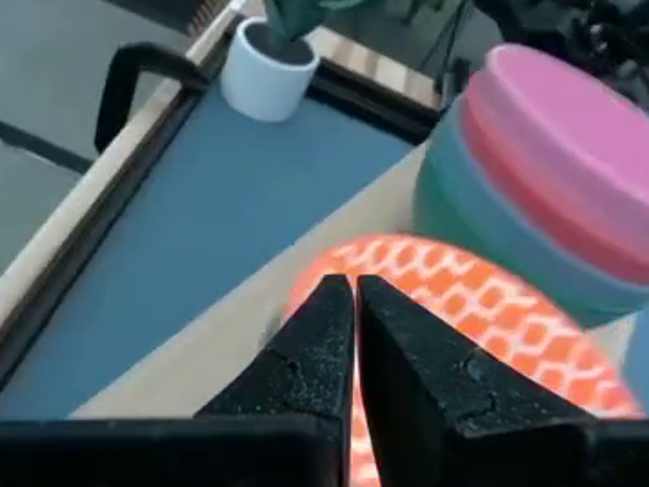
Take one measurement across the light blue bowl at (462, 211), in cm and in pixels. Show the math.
Actual span ≈ 12.2 cm
Edge pixels: (424, 165), (611, 319)
Apparent span = √((611 - 424)² + (319 - 165)²) = 242 px
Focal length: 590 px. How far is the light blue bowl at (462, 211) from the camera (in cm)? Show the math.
Depth = focal length × actual span / apparent span = 590 × 12.2 / 242 = 29.7 cm
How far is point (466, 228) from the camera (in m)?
0.301
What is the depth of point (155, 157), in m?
0.581
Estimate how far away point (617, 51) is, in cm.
58.5
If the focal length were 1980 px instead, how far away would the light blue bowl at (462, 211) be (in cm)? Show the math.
Depth = focal length × actual span / apparent span = 1980 × 12.2 / 242 = 99.8 cm
